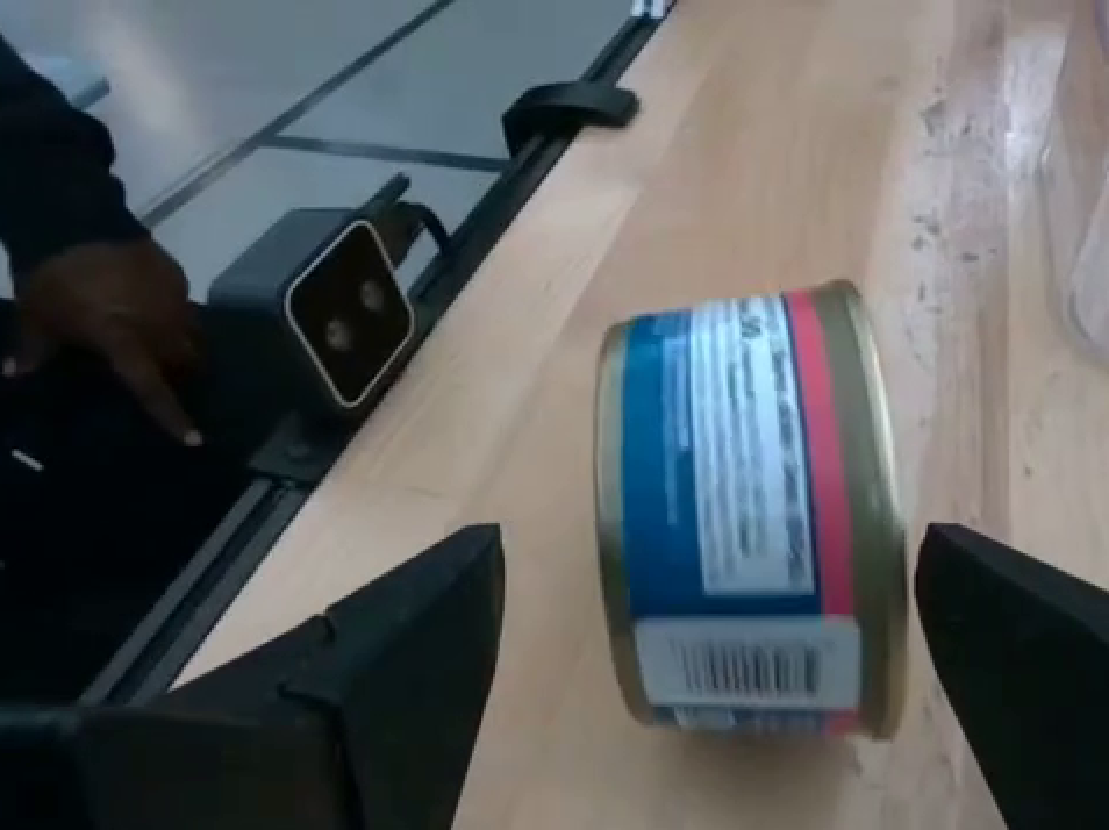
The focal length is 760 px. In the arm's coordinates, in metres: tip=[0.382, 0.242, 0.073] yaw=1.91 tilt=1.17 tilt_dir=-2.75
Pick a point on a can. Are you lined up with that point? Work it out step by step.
Can: at (752, 512)
Where the gripper would land, going straight down: (709, 548)
Error right in the image ~ 0.006 m
Error up in the image ~ 0.003 m
Image right, in the arm's axes = (cos(yaw), sin(yaw)) = (cos(1.91), sin(1.91)) = (-0.333, 0.943)
Image up, in the arm's axes = (-sin(yaw), cos(yaw)) = (-0.943, -0.333)
Move = error right * image right + error up * image up = 0.006 * (-0.333, 0.943) + 0.003 * (-0.943, -0.333) = (-0.005, 0.005) m
New position = tip + move = (0.382, 0.242) + (-0.005, 0.005) = (0.377, 0.247) m
Length of the move = sqrt((-0.005)**2 + 0.005**2) = 0.007 m
Lined up (within 0.02 m)? 0.007 < 0.02, so yes
